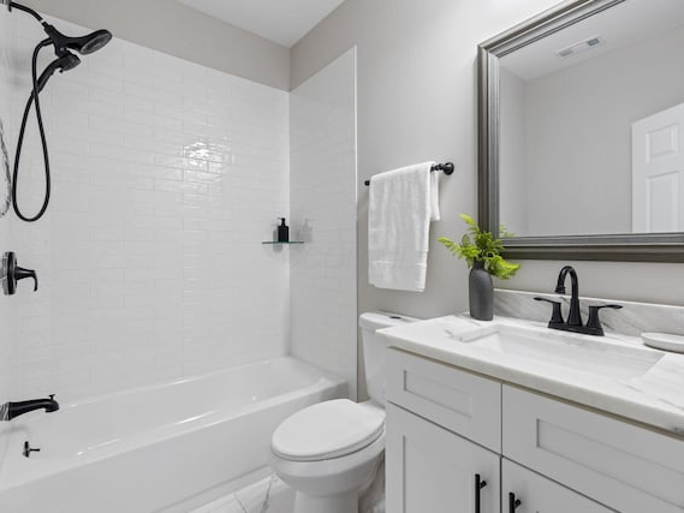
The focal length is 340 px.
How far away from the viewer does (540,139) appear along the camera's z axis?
1188mm

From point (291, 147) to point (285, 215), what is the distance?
507 millimetres

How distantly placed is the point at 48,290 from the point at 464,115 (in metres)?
2.12

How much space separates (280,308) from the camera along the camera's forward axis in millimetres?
2544

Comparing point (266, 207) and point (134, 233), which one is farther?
point (266, 207)

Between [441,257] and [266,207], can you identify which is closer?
[441,257]

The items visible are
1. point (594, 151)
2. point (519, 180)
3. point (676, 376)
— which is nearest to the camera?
point (676, 376)

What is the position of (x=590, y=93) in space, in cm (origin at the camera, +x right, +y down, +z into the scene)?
(79, -52, 106)

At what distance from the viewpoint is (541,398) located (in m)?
0.69

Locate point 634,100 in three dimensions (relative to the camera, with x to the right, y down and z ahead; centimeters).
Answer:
(85, -46, 97)

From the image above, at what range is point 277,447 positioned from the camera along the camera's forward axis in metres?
1.29

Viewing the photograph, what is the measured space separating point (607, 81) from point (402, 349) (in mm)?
1033

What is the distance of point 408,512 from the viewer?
3.20 feet

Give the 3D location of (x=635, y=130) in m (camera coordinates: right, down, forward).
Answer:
(0.85, -0.37, 0.97)

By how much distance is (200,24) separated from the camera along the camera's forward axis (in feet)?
7.22

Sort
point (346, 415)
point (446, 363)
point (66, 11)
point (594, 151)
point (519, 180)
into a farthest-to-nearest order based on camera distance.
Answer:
point (66, 11) → point (346, 415) → point (519, 180) → point (594, 151) → point (446, 363)

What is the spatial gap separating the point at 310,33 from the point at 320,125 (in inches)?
26.5

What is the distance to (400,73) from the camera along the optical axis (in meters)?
1.71

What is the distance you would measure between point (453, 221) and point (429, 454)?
3.02ft

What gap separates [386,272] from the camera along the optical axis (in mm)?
1659

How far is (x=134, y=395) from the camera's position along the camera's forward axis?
1942 millimetres

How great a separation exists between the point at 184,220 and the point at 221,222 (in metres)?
0.22

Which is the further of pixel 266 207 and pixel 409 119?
pixel 266 207
